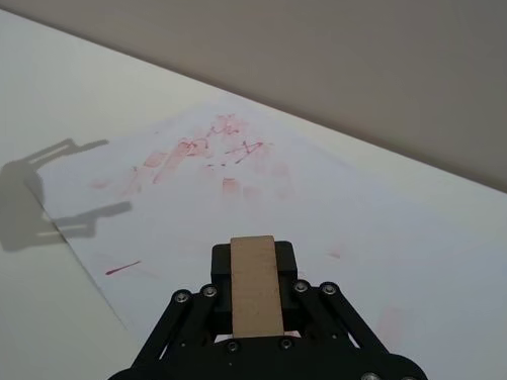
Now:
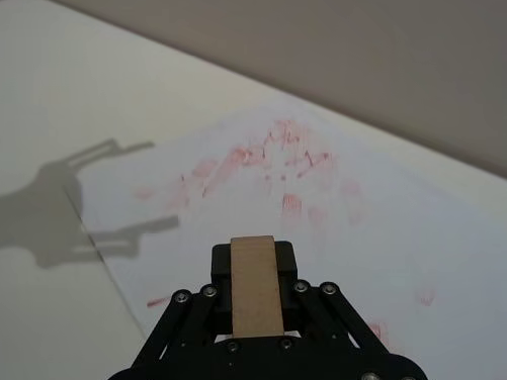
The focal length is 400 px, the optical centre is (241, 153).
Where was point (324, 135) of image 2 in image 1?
[260, 127]
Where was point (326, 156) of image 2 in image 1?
[261, 144]
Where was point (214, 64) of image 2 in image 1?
[162, 67]
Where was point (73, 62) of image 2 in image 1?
[28, 69]
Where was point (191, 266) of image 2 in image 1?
[145, 241]
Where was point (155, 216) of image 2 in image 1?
[110, 202]
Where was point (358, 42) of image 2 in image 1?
[285, 45]
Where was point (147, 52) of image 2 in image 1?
[99, 57]
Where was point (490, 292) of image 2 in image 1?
[389, 246]
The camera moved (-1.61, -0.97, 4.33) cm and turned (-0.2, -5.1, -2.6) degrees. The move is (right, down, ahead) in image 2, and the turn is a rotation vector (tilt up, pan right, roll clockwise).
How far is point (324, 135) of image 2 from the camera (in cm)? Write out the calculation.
Match in image 1: (260, 127)
Lens distortion: small
Corrected for the turn = (260, 127) rotated by (0.2, 5.1, 2.6) degrees = (297, 127)
Parallax in x = 297 - 324 = -27 px
Pixels from centre = 297 - 241 = 56 px
Depth = (focal length * move right - pixels from centre * move ahead) / parallax = (400 * (-1.61) - 56 * 4.33) / (-27) = (-644 - 242.48) / (-27) = -886.48 / (-27) = 32.8 cm
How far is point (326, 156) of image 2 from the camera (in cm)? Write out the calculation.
Match in image 1: (261, 144)
Lens distortion: small
Corrected for the turn = (261, 144) rotated by (0.2, 5.1, 2.6) degrees = (297, 144)
Parallax in x = 297 - 326 = -29 px
Pixels from centre = 297 - 241 = 56 px
Depth = (focal length * move right - pixels from centre * move ahead) / parallax = (400 * (-1.61) - 56 * 4.33) / (-29) = (-644 - 242.48) / (-29) = -886.48 / (-29) = 30.6 cm
